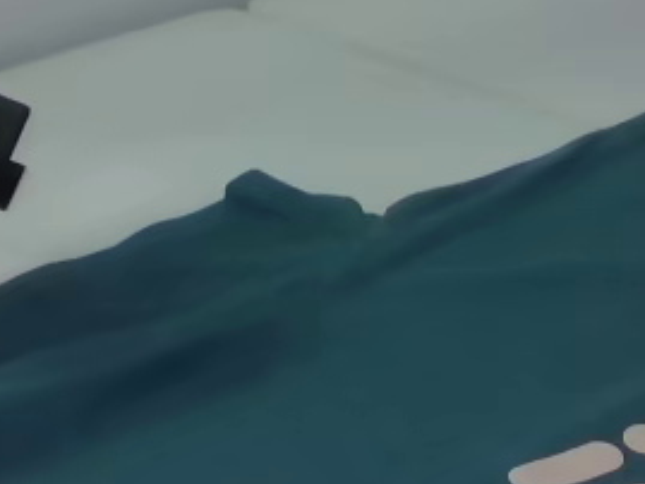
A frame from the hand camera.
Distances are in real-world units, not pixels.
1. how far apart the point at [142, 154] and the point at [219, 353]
22.4 cm
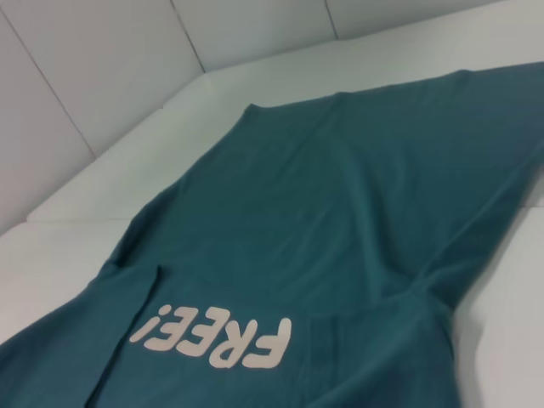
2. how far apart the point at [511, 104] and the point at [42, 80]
83.6 cm
